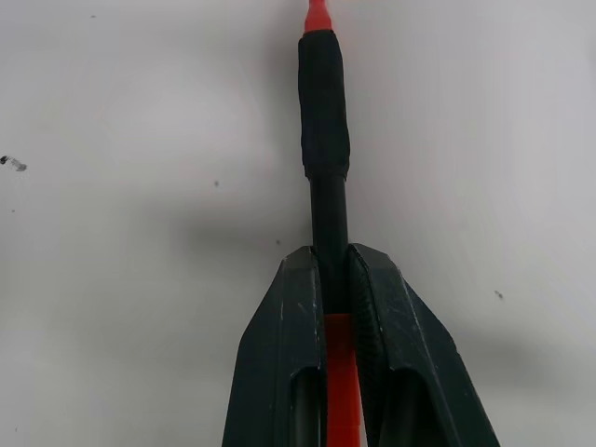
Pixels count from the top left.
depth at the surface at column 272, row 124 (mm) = 108
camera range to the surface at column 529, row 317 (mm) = 96
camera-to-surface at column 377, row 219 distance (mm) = 102
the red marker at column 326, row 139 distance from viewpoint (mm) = 96
